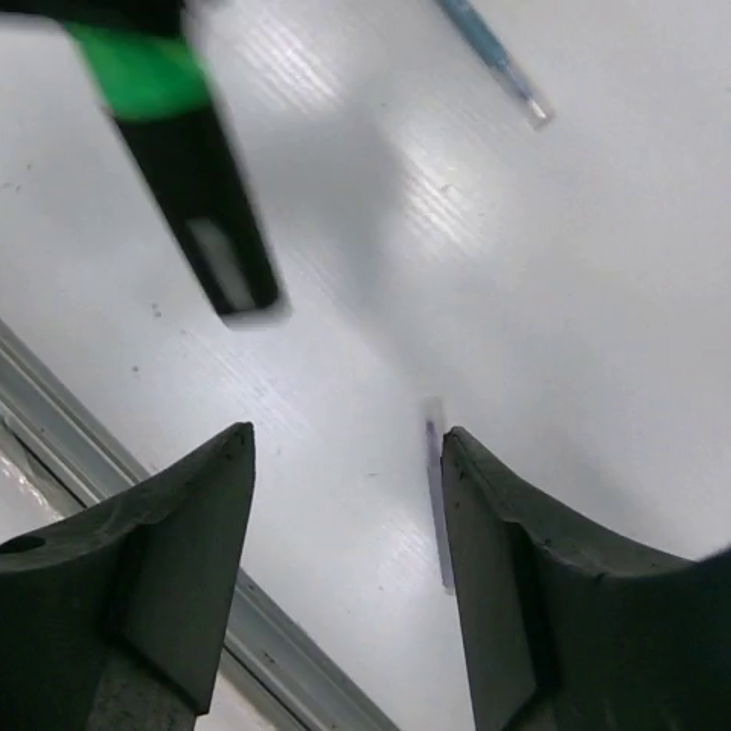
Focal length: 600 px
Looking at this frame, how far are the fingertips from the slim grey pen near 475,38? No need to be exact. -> 25 centimetres
